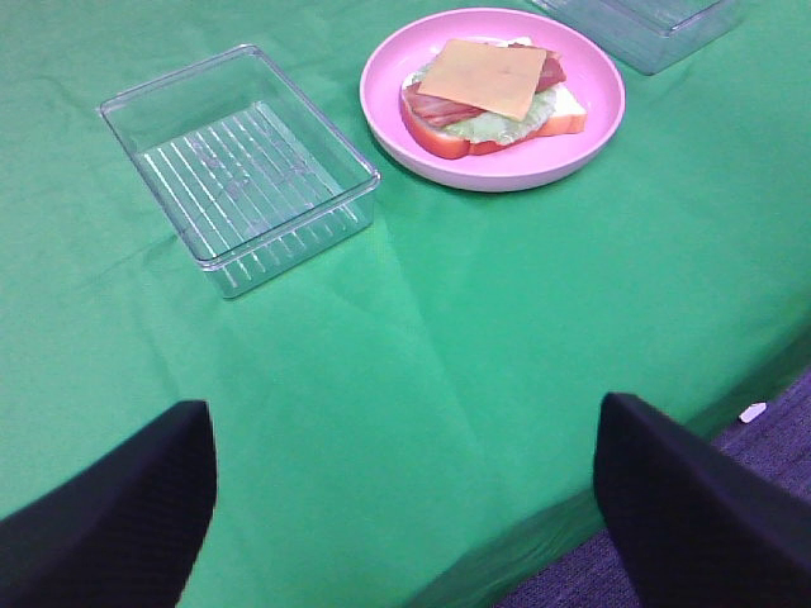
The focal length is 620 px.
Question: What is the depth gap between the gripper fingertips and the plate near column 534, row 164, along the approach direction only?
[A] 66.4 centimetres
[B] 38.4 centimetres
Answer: [B] 38.4 centimetres

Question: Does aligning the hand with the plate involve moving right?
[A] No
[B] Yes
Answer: [B] Yes

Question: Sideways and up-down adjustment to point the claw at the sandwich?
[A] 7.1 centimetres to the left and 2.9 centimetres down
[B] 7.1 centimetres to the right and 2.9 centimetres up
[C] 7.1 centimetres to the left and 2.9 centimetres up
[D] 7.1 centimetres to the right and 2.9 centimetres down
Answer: [B] 7.1 centimetres to the right and 2.9 centimetres up

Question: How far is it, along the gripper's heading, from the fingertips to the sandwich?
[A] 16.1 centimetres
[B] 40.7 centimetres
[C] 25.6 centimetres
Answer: [B] 40.7 centimetres

